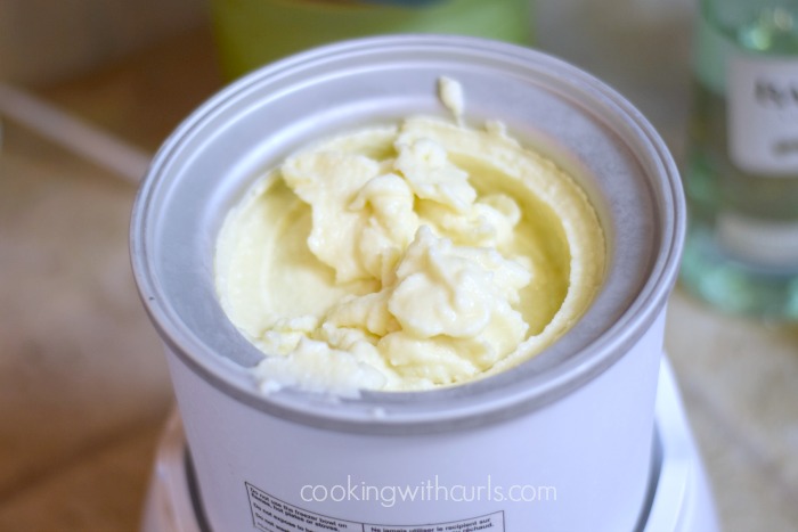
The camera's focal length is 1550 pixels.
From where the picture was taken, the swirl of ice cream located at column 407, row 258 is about 49.5 cm away.
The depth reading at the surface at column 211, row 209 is 52.9 cm.
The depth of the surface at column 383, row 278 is 51.4 cm.
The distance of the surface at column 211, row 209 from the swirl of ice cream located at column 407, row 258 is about 7.7 cm.
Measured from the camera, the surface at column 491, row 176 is 55.3 cm away.
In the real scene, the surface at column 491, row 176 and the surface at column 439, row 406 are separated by 13.2 cm, point to point.
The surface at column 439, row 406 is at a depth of 44.4 cm.
